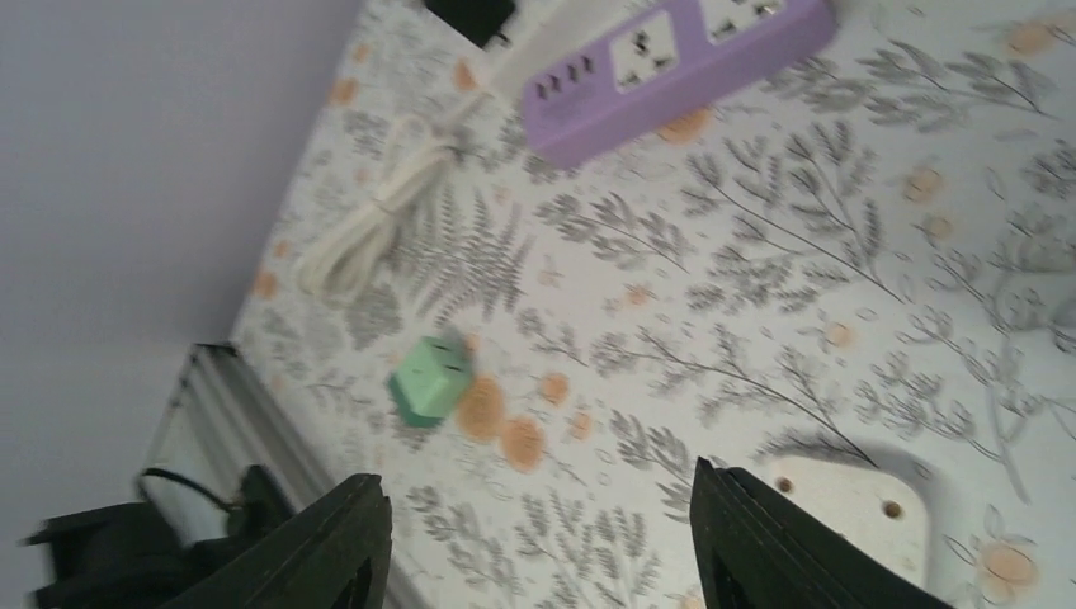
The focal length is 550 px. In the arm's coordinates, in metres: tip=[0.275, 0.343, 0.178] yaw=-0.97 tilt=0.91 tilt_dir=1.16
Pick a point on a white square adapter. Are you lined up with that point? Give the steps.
White square adapter: pixel (844, 501)
Spot straight below the gripper: (784, 485)
Gap right in the image ≈ 0.025 m
Gap up in the image ≈ -0.005 m
Image right, in the arm's axes = (cos(yaw), sin(yaw)) = (cos(-0.97), sin(-0.97)) = (0.565, -0.825)
Image up, in the arm's axes = (-sin(yaw), cos(yaw)) = (0.825, 0.565)
Move = gap right · image right + gap up · image up = 0.025 · (0.565, -0.825) + (-0.005) · (0.825, 0.565) = (0.010, -0.023) m
Target = tip + move = (0.275, 0.343) + (0.010, -0.023) = (0.285, 0.320) m
Length of the move = √(0.010² + (-0.023)²) = 0.025 m
Lined up (within 0.02 m)? 0.025 ≥ 0.02, so no
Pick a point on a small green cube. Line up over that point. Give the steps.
Small green cube: pixel (432, 378)
Spot straight below the gripper: (784, 485)
Gap right in the image ≈ -0.188 m
Gap up in the image ≈ 0.060 m
Image right, in the arm's axes = (cos(yaw), sin(yaw)) = (cos(-0.97), sin(-0.97)) = (0.565, -0.825)
Image up, in the arm's axes = (-sin(yaw), cos(yaw)) = (0.825, 0.565)
Move = gap right · image right + gap up · image up = -0.188 · (0.565, -0.825) + 0.060 · (0.825, 0.565) = (-0.057, 0.189) m
Target = tip + move = (0.275, 0.343) + (-0.057, 0.189) = (0.218, 0.532) m
Length of the move = √((-0.057)² + 0.189²) = 0.197 m
Already lined up (within 0.02 m)? 0.197 ≥ 0.02, so no
